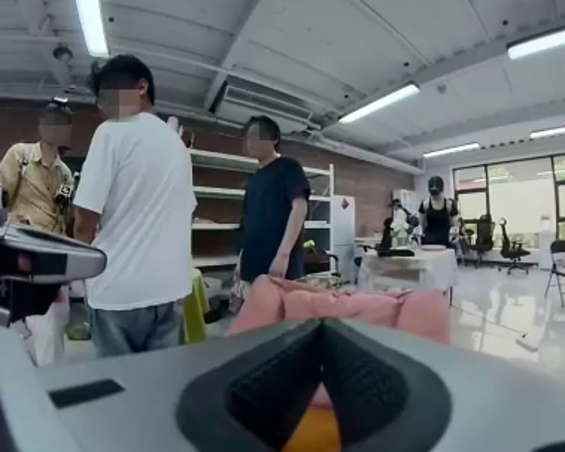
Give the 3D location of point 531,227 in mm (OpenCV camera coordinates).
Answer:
(4991, 173, 2932)

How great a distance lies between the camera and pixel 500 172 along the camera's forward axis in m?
3.410

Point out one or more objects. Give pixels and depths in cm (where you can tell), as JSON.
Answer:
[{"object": "pillow", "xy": [316, 433]}, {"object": "pink chair", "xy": [346, 305], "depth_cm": 65.3}]

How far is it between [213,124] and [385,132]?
3.056m

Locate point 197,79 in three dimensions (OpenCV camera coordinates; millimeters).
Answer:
(-1111, -1754, 2442)

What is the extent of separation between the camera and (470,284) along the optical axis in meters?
2.928

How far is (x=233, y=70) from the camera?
2.130 meters

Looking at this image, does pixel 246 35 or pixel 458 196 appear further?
pixel 458 196

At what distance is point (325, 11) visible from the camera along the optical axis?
141.3 centimetres

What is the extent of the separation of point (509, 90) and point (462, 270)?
3509 mm

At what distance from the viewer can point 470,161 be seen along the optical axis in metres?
3.883

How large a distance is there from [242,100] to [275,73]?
0.518 m

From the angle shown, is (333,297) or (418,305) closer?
(418,305)

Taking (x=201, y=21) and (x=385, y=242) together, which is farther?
(x=385, y=242)

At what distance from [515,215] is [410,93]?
3927 millimetres

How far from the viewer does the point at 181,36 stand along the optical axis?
1725 mm

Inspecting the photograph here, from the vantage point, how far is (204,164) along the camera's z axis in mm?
2897

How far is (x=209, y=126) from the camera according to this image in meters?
3.004
